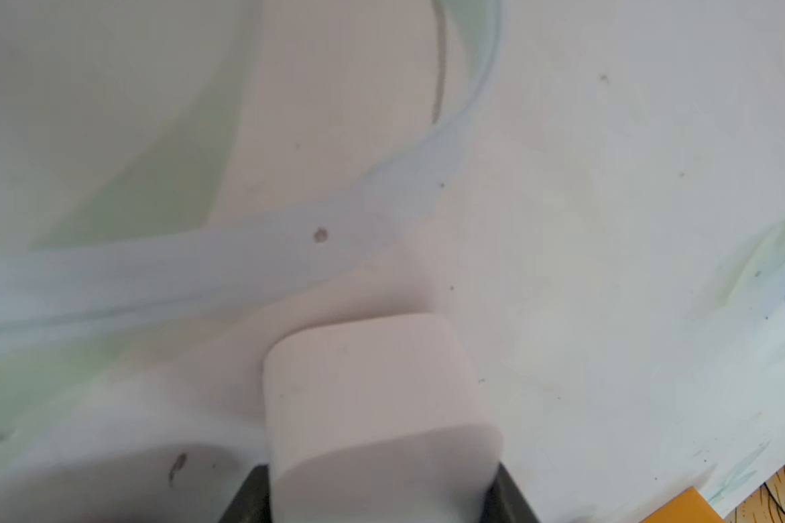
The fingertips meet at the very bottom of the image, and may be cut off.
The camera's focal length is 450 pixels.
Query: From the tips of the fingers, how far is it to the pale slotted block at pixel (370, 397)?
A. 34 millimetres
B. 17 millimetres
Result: A
